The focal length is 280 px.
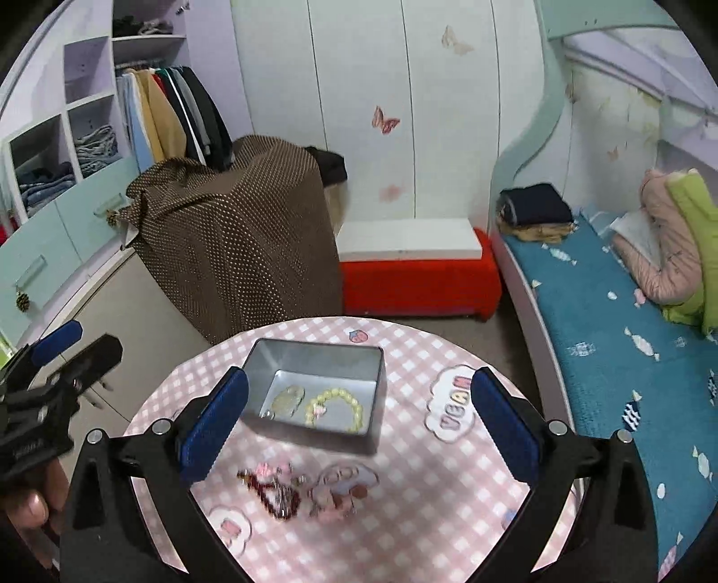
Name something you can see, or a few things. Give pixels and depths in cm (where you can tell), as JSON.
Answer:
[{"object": "open closet", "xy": [180, 117], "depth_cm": 75.8}, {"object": "teal mattress", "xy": [606, 305]}, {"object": "red bench seat", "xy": [418, 283], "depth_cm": 113.8}]

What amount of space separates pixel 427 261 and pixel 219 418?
107.8cm

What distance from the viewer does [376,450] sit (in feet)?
0.79

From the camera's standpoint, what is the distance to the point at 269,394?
30.5cm

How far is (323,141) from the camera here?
1.13 meters

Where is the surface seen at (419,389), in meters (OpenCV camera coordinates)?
(0.069, 0.110, 0.294)

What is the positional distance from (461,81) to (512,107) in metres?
0.25

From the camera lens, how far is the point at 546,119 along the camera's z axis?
2.767 ft

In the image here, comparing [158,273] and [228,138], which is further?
[228,138]

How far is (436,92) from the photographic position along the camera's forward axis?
2.999ft

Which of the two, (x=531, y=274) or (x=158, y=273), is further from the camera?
(x=531, y=274)

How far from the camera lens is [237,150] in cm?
103.5

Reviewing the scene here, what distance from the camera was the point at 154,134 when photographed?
67.0 centimetres

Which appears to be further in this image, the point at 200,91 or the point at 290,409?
the point at 200,91

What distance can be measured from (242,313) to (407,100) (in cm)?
104.7

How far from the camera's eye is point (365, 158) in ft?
3.83

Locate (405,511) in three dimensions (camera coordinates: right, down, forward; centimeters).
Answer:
(4.3, 20.0, 19.1)

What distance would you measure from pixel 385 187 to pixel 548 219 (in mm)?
753
